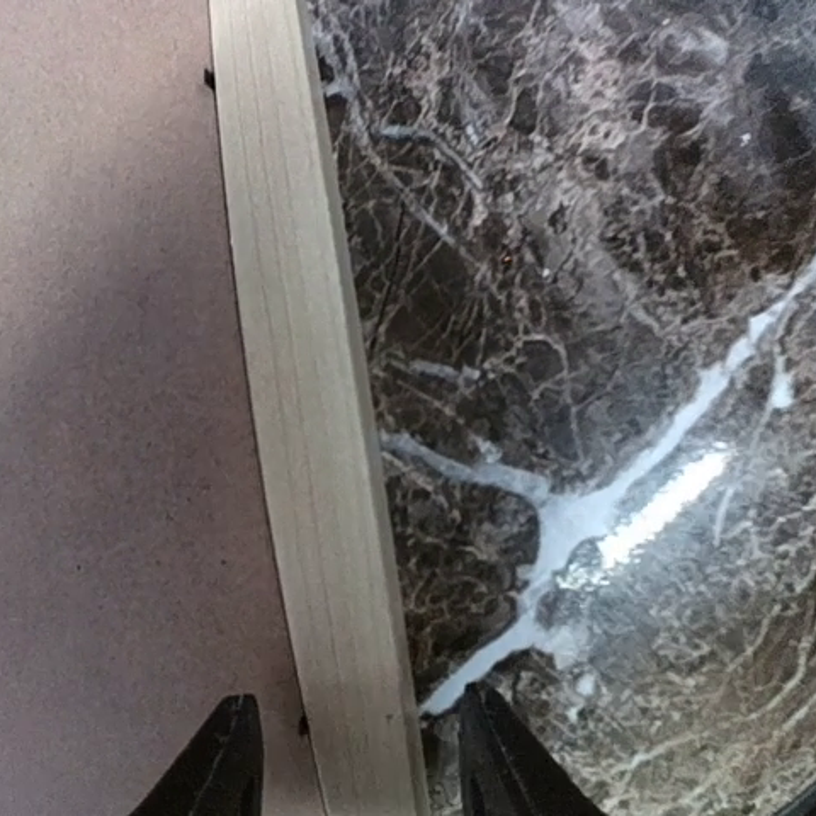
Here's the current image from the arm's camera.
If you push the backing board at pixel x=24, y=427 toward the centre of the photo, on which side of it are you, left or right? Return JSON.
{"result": "left"}
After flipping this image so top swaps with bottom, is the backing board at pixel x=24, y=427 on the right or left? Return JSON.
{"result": "left"}
